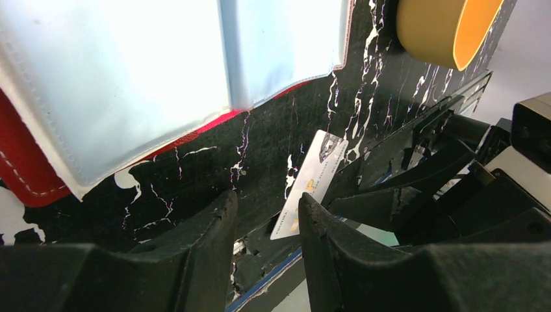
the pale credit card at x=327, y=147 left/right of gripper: right
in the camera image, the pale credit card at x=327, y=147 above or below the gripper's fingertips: above
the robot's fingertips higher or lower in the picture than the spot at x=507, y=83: lower
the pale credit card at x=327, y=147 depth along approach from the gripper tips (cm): 5.6
